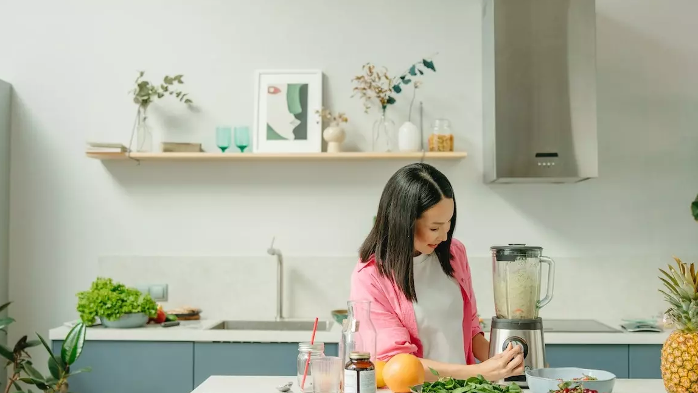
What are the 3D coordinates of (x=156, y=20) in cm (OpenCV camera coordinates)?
(-103, -94, 366)

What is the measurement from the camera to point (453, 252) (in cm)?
224

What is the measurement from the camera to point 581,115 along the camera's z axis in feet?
10.4

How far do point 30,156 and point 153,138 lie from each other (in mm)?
670

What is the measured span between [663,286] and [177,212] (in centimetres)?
254

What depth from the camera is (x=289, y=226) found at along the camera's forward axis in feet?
11.8

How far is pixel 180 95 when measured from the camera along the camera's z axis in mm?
3596

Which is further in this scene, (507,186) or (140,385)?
(507,186)

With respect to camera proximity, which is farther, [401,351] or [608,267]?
[608,267]

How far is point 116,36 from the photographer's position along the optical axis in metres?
3.66

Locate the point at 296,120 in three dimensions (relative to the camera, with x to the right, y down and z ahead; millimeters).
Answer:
(-272, -391, 3546)

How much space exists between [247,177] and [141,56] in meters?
0.87

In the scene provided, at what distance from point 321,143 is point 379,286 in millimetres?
1618

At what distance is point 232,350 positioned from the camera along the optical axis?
298cm

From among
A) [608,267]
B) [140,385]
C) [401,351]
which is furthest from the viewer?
[608,267]

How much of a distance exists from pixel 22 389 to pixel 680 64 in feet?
12.5

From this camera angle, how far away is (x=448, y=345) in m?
2.11

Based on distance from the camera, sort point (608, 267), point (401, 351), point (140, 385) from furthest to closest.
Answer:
point (608, 267), point (140, 385), point (401, 351)

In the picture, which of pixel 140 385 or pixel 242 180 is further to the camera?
pixel 242 180

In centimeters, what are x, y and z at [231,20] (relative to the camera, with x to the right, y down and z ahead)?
(-63, -94, 365)

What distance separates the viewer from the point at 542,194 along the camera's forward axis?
11.7ft

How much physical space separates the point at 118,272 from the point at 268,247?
0.79 m

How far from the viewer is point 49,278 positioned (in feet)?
11.8
